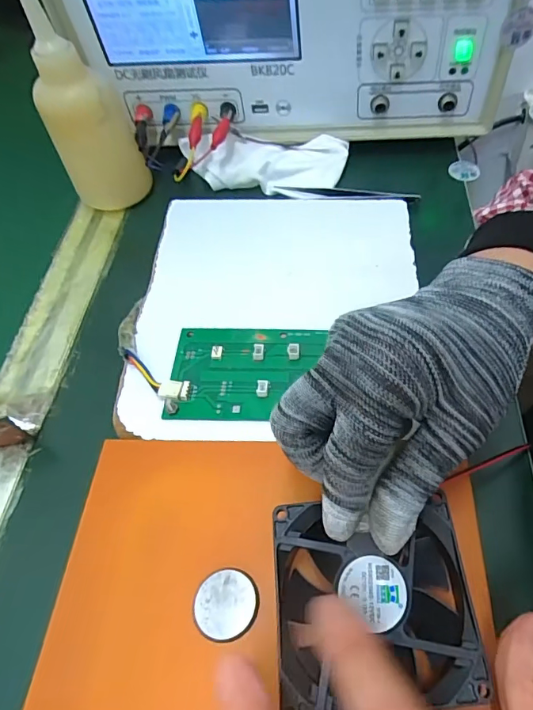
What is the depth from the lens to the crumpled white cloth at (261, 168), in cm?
39.4
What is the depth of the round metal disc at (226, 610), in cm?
20.5
